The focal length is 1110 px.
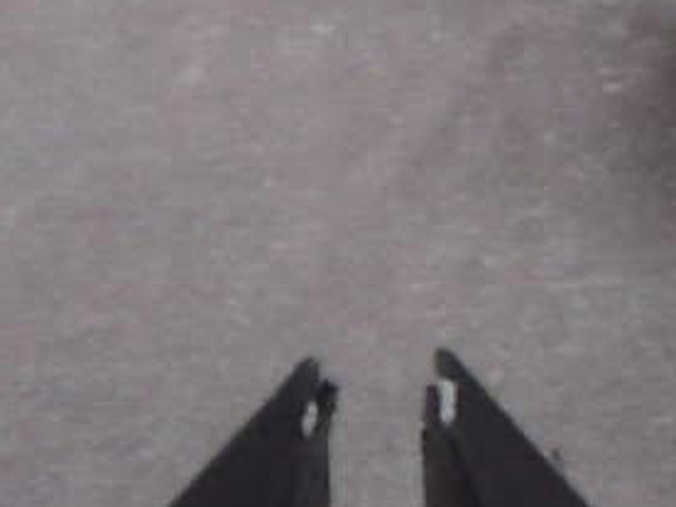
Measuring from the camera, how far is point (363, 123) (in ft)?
1.227

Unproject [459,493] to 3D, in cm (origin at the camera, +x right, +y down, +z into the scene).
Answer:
(1.0, 2.0, 9.8)

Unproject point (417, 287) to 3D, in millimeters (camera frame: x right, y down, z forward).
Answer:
(22, 9, 309)

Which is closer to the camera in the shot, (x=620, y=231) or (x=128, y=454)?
(x=128, y=454)

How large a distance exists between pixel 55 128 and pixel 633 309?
20.7cm

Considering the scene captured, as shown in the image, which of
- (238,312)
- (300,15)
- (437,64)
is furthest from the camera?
(300,15)

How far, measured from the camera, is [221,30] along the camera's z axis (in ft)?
1.418

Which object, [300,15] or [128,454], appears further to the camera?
[300,15]

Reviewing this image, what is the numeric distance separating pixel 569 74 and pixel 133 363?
0.612 ft

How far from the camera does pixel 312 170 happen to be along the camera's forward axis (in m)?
0.356

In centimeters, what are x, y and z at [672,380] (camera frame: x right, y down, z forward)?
(8.2, 3.1, 27.6)

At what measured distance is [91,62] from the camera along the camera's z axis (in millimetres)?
421

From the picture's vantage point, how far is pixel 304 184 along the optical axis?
0.351 m

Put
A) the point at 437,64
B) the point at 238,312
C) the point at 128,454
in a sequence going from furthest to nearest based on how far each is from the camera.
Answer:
the point at 437,64, the point at 238,312, the point at 128,454

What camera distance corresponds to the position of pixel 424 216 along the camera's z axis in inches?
13.13

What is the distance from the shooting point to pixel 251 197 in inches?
13.66

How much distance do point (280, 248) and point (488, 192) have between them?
6.6 centimetres

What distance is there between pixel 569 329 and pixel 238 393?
0.087m

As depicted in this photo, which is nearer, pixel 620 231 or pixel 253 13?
pixel 620 231

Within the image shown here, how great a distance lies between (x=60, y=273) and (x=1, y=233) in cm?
3.0

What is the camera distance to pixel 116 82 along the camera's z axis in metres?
0.408

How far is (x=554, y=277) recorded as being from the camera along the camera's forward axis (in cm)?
30.8

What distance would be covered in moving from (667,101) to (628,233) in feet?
0.241
